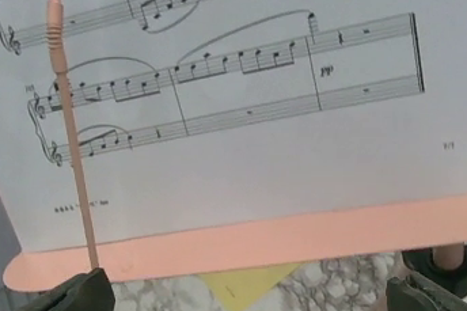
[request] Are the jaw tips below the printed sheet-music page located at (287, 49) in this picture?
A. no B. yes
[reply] B
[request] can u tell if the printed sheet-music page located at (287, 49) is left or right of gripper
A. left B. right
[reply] B
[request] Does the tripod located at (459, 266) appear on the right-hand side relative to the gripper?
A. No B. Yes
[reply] B
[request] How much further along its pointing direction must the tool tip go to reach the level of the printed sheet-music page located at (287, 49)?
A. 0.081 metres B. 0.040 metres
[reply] A
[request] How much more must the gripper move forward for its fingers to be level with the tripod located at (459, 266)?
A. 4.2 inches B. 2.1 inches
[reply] A
